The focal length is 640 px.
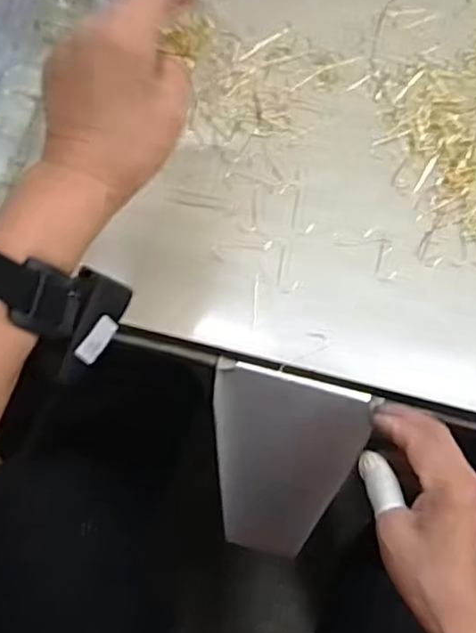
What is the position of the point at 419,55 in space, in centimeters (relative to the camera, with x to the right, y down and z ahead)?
(14.4, -20.2, 53.3)

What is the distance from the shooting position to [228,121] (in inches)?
20.36

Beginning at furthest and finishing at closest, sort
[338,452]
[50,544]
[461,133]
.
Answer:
[50,544], [461,133], [338,452]

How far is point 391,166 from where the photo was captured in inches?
19.47

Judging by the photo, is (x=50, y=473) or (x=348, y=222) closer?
(x=348, y=222)

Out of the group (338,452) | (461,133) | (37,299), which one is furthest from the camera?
(461,133)

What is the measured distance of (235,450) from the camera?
0.47 meters

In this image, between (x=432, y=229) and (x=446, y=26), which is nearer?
(x=432, y=229)

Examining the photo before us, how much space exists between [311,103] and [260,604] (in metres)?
0.82

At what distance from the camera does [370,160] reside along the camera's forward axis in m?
0.50

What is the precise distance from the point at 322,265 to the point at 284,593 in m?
0.75

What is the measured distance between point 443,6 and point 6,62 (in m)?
0.35

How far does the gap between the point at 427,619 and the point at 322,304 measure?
8.64 inches

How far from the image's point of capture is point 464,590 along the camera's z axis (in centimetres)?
32.8

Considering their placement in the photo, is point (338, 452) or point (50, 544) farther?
point (50, 544)

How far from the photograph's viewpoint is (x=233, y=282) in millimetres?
463

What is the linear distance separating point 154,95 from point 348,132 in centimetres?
18.8

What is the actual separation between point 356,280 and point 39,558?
1.333ft

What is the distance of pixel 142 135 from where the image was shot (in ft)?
1.22

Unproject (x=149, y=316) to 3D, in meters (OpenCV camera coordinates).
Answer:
(-0.059, 0.002, 0.445)

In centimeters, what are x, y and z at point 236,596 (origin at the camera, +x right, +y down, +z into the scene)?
(-0.3, 47.0, 101.8)

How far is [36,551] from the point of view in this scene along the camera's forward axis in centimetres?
60.4

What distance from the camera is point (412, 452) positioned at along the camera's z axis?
36.6 centimetres
